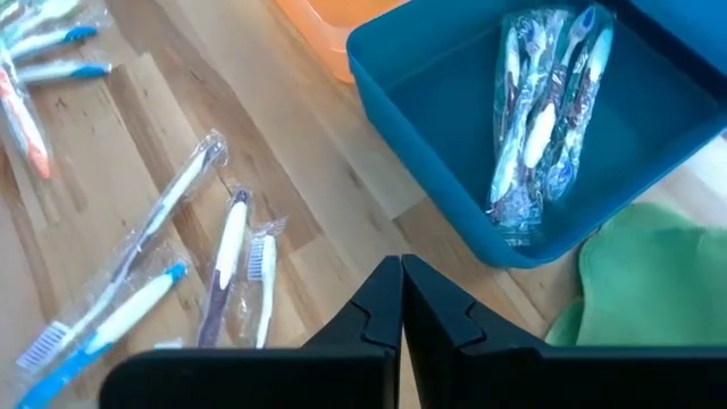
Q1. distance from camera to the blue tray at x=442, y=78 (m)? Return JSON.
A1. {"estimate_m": 0.298}

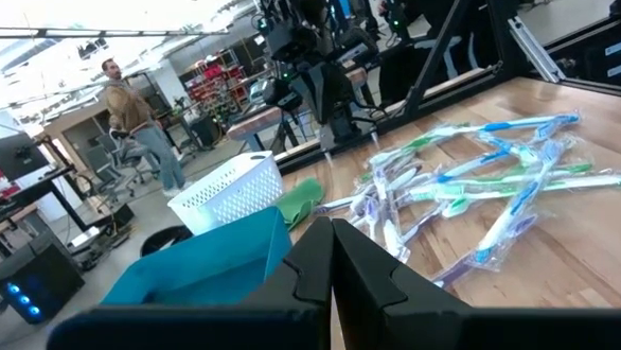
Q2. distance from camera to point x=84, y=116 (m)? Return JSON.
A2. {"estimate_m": 4.739}

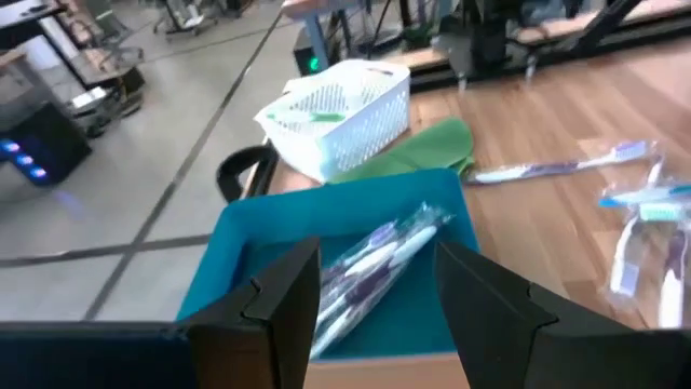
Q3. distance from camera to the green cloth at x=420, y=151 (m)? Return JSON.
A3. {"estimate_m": 0.470}

